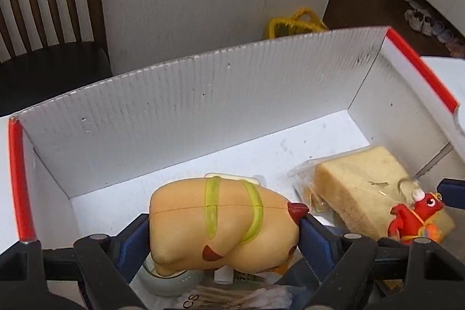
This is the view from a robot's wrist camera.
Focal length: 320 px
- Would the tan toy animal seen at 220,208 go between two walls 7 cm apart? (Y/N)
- Y.
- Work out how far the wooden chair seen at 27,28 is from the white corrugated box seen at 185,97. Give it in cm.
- 83 cm.
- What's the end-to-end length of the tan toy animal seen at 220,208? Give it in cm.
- 6 cm.
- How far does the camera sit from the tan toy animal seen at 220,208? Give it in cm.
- 13 cm.
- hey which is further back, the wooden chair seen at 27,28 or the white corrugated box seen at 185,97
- The wooden chair.
